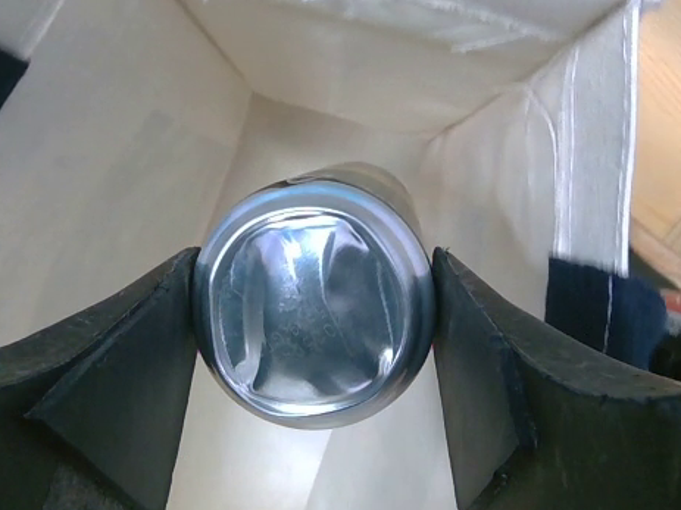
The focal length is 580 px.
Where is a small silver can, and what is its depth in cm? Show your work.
Pixel: (316, 310)
Edge pixels: (278, 183), (348, 423)
Apparent size = √((348 − 278)² + (423 − 183)²) = 250 px
Actual size ≈ 5.3 cm
Distance from the camera = focal length × actual size / apparent size = 580 × 5.3 / 250 = 12.3 cm
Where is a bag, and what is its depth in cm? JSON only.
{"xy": [287, 40], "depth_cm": 22.5}
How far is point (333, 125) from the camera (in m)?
0.38
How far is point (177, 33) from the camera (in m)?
0.22
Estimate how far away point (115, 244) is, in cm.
25.4
